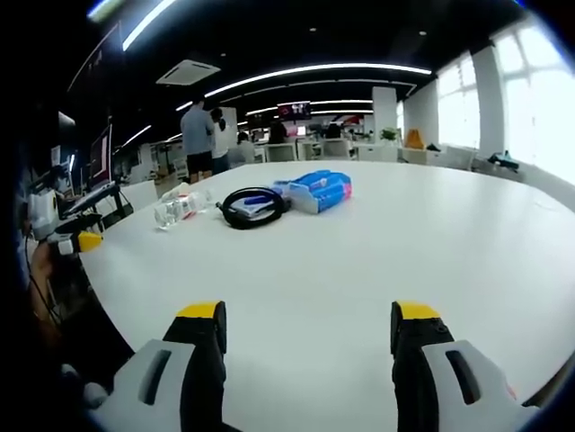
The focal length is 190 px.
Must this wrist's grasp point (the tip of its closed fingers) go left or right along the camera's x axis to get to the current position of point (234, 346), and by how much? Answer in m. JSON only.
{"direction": "left", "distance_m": 0.073}

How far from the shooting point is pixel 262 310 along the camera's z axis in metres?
0.169

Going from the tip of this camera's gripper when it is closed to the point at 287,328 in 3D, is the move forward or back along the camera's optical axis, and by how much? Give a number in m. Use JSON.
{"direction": "forward", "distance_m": 0.021}

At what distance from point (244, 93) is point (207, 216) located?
553.0 cm

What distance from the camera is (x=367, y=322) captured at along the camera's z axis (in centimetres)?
14.7

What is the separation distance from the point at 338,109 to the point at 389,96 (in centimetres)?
161.7

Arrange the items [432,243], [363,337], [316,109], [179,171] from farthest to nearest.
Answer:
1. [316,109]
2. [179,171]
3. [432,243]
4. [363,337]

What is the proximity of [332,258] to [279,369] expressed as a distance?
0.512 ft

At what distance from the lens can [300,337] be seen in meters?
0.140

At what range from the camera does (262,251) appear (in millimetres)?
266

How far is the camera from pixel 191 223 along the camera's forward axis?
375 mm

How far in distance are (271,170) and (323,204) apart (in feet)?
1.988

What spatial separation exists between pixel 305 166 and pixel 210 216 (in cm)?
62.5

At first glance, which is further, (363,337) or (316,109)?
(316,109)

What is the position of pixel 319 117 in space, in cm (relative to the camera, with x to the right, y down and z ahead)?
(38.8, -303.1, 509.9)

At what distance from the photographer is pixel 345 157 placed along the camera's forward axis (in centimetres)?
289.0

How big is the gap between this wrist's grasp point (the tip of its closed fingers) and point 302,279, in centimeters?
8.4

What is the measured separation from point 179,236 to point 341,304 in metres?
0.332

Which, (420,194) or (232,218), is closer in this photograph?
(232,218)

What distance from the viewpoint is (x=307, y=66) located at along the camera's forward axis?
129.23 inches

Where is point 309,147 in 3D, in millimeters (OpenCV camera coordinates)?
(57, -1310, 3299)

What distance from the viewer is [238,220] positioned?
0.336 metres

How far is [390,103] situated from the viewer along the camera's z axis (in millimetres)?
4349

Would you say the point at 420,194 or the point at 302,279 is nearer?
the point at 302,279

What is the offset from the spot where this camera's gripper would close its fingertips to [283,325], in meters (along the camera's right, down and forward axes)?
(-0.032, 0.041, 0.024)

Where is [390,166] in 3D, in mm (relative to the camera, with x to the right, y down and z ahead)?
(428, -265, 878)

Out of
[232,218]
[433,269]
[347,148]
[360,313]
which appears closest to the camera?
[360,313]
